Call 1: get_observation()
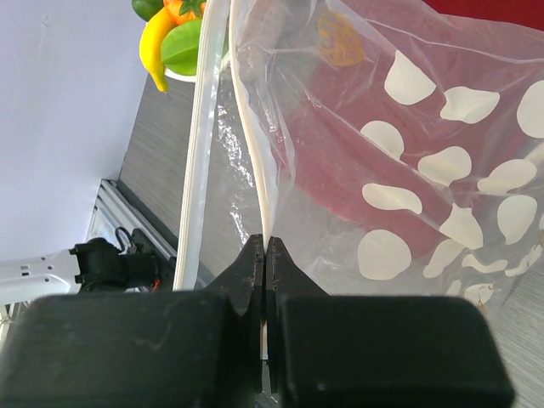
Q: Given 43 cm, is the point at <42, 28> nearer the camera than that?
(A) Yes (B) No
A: B
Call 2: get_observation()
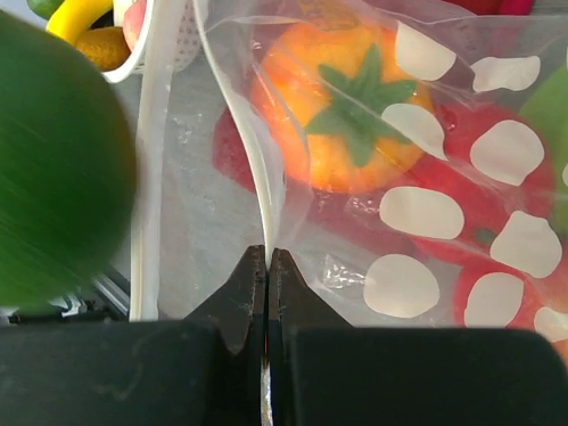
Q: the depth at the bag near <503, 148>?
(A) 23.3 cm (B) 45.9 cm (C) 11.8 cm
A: A
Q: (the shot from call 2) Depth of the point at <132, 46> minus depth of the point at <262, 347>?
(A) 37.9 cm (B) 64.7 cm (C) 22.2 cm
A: A
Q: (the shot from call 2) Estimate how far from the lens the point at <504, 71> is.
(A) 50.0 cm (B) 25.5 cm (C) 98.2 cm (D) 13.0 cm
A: B
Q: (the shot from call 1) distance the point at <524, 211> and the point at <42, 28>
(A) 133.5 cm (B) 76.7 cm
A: B
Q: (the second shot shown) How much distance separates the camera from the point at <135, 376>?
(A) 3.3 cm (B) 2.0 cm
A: A
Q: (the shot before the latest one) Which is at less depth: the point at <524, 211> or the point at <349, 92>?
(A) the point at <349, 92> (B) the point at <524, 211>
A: B
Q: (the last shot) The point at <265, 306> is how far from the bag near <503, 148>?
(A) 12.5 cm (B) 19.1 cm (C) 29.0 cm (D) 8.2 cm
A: B
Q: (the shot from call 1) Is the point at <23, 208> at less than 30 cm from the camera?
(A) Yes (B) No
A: B
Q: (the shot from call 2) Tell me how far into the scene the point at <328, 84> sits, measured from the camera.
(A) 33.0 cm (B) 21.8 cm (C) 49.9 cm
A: B
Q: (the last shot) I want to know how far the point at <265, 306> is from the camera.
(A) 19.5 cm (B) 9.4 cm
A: B
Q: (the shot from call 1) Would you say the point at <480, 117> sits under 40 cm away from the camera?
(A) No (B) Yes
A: B
